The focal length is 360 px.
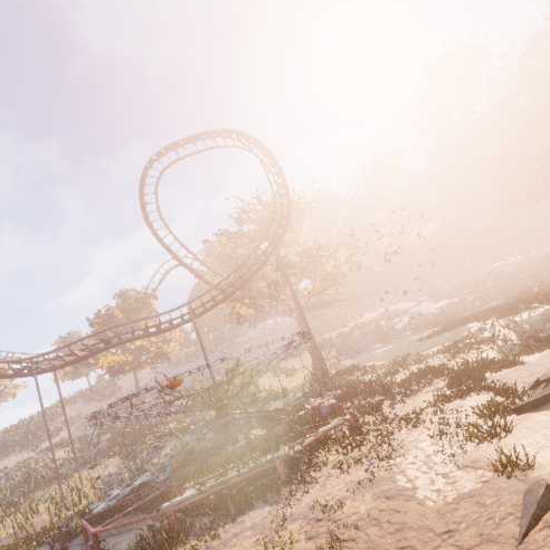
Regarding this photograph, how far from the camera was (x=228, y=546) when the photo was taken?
754 centimetres

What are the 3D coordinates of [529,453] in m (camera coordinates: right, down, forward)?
(4.98, 3.50, 6.79)

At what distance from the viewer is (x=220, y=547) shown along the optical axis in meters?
7.64

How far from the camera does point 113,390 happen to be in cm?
6502

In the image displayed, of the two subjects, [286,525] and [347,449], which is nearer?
[286,525]

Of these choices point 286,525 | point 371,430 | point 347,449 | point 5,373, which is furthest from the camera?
point 5,373

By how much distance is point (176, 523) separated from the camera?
29.0ft

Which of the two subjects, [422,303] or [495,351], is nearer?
[495,351]

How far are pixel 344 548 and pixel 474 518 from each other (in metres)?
2.16

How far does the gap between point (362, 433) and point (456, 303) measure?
40098 millimetres

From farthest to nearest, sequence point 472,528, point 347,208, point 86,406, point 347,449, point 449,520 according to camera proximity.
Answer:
point 347,208 > point 86,406 > point 347,449 > point 449,520 > point 472,528

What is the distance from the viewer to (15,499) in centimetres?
2688

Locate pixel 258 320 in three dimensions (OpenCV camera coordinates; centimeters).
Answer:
(-186, 537, 4189)

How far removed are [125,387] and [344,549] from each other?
6850cm

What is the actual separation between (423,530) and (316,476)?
4.04 m

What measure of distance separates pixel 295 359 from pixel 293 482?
37160 millimetres

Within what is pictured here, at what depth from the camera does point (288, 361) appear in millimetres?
46806

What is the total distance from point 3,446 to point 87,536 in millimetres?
52232

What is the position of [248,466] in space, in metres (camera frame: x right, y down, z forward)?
(-0.75, 5.53, 10.22)

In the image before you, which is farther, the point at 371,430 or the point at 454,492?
the point at 371,430

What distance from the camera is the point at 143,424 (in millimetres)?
40224

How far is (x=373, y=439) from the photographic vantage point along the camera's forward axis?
10.6 metres

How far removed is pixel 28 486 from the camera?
3153 cm
